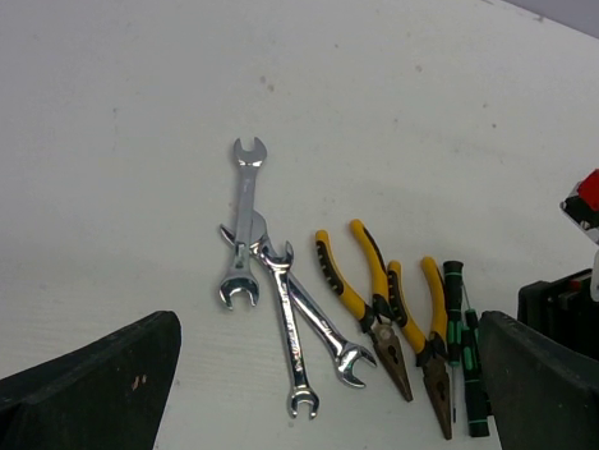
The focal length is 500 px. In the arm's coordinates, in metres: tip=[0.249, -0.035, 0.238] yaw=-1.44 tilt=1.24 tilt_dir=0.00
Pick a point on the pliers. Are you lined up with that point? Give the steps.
Pliers: at (376, 317)
Where the gripper would land if it went straight down: (222, 392)
Error right in the picture ~ 0.123 m
Error up in the picture ~ 0.066 m
Picture right, in the arm's axes = (cos(yaw), sin(yaw)) = (cos(-1.44), sin(-1.44)) = (0.130, -0.991)
Picture up, in the arm's axes = (-sin(yaw), cos(yaw)) = (0.991, 0.130)
Move = error right * picture right + error up * picture up = 0.123 * (0.130, -0.991) + 0.066 * (0.991, 0.130) = (0.081, -0.113) m
Target = tip + move = (0.249, -0.035) + (0.081, -0.113) = (0.330, -0.148) m
Length of the move = sqrt(0.081**2 + (-0.113)**2) = 0.139 m
Lined up (within 0.02 m)? 0.139 >= 0.02, so no
